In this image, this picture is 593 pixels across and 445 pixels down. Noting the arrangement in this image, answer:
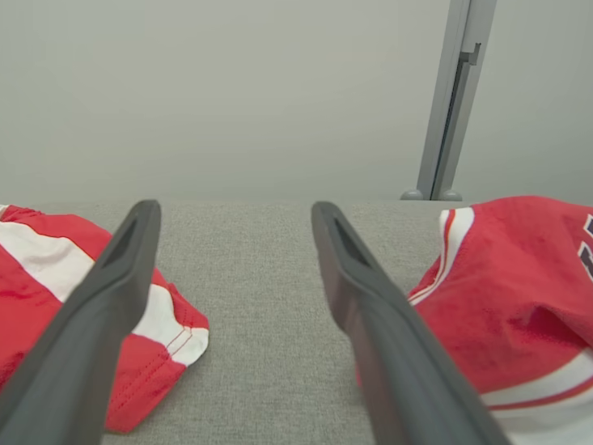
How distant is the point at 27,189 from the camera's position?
28.83 inches

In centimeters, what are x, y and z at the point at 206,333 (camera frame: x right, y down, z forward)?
(-5.8, 7.2, 25.6)

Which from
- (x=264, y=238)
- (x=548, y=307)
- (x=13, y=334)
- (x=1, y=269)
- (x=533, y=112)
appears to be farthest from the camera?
(x=533, y=112)

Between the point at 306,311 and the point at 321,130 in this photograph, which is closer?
the point at 306,311

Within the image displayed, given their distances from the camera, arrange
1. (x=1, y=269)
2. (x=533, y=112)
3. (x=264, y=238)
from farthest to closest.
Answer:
(x=533, y=112) > (x=264, y=238) > (x=1, y=269)

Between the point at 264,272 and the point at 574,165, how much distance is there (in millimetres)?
692

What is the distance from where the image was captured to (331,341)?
0.873ft

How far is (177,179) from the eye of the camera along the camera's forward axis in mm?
736

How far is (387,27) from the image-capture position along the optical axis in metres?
0.619

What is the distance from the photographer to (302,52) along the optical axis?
2.071ft

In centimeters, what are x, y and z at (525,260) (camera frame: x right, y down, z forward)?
(11.1, 1.8, 20.9)

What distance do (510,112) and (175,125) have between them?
0.578 metres

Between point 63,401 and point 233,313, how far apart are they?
22.8cm

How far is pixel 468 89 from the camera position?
2.222 ft

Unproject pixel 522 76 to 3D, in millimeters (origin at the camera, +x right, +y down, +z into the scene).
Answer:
(369, -240, 669)

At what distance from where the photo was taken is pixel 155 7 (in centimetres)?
58.1

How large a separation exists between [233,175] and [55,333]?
68.8 cm

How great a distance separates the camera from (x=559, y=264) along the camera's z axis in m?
0.204

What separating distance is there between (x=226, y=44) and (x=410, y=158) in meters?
0.382

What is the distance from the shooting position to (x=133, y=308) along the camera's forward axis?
7.9 centimetres

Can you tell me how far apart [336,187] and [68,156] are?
517 millimetres

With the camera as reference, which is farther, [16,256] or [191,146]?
[191,146]

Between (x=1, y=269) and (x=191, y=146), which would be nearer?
(x=1, y=269)
